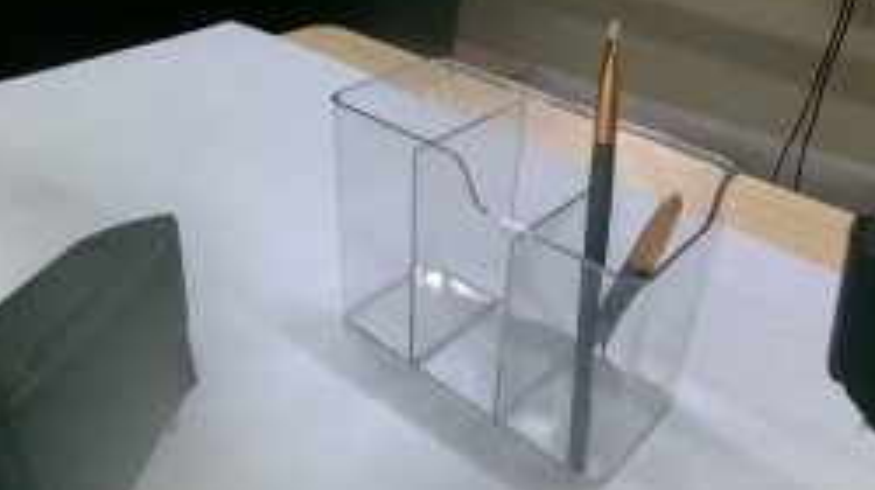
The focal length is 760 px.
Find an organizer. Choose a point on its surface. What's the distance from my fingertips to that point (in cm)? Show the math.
Where the fingertips would meet: at (502, 258), depth ≈ 11.2 cm
Organizer: at (474, 281), depth ≈ 24.6 cm
Forward = object depth - fingertip depth = 24.6 - 11.2 = 13.4 cm
Right of the fingertips ≈ 0.2 cm
Down from the fingertips ≈ 1.7 cm
Straight-line distance = √(forward² + right² + down²) = √(13.4² + 0.2² + 1.7²) = 13.5 cm
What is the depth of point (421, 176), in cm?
24.5
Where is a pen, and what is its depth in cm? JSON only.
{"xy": [607, 110], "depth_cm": 24.8}
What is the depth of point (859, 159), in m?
1.382
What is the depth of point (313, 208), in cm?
38.6
